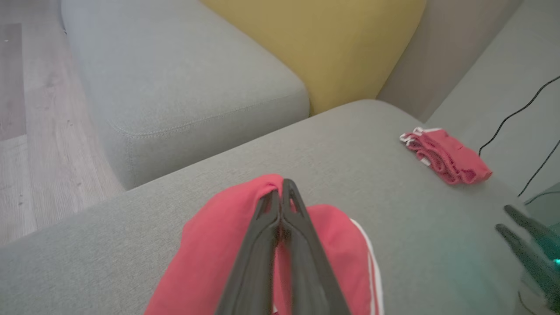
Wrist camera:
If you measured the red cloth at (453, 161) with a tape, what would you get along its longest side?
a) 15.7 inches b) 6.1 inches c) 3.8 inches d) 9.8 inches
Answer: b) 6.1 inches
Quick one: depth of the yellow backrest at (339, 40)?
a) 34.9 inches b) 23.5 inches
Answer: b) 23.5 inches
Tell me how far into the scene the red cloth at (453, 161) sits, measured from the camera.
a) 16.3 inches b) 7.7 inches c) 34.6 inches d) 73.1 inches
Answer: a) 16.3 inches
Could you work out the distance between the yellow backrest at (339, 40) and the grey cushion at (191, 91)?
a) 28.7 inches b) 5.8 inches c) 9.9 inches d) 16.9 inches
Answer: d) 16.9 inches
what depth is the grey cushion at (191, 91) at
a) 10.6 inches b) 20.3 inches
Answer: b) 20.3 inches
